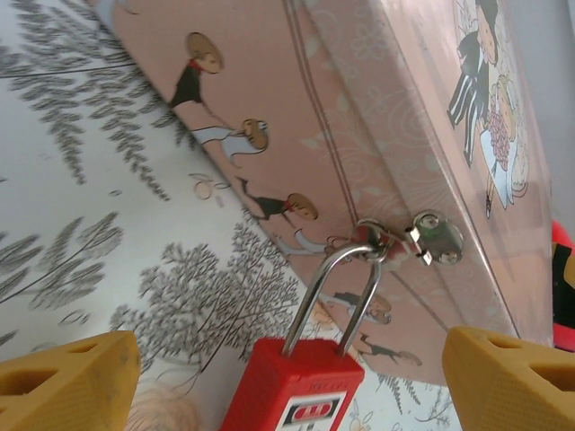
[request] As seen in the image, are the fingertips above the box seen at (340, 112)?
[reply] No.
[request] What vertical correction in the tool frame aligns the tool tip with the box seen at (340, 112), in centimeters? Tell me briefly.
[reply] It's 5.6 centimeters up.
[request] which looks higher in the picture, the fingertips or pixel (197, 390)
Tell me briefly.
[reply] The fingertips are higher in the picture.
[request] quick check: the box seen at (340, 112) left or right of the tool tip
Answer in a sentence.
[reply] From the hand's current position, the box seen at (340, 112) is to the right.
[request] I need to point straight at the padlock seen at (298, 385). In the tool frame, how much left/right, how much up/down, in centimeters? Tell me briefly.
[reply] Move 0.3 centimeters right and 2.2 centimeters down.
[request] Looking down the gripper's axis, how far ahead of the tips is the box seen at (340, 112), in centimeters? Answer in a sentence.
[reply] Along the tool axis, the box seen at (340, 112) sits beyond the tool tip by 3.0 centimeters.
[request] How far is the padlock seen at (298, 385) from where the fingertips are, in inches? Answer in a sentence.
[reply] The padlock seen at (298, 385) is located 0.9 inches from the end effector's fingertips.
